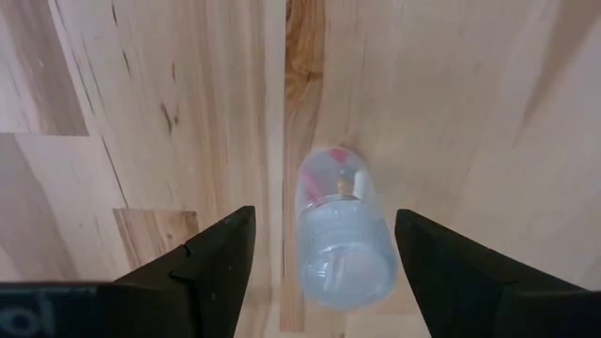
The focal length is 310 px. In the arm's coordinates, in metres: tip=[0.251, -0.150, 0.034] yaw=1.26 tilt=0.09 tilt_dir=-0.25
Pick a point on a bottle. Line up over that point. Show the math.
Bottle: at (347, 264)
Spot straight below the gripper: (330, 224)
Offset right in the image ~ 0.006 m
Offset up in the image ~ -0.010 m
Image right, in the arm's axes = (cos(yaw), sin(yaw)) = (cos(1.26), sin(1.26)) = (0.306, 0.952)
Image up, in the arm's axes = (-sin(yaw), cos(yaw)) = (-0.952, 0.306)
Move = offset right * image right + offset up * image up = 0.006 * (0.306, 0.952) + (-0.010) * (-0.952, 0.306) = (0.011, 0.003) m
New position = tip + move = (0.251, -0.150) + (0.011, 0.003) = (0.262, -0.147) m
Distance to move = sqrt(0.011**2 + 0.003**2) = 0.011 m
Lined up before moving (within 0.02 m)? 0.011 < 0.02, so yes
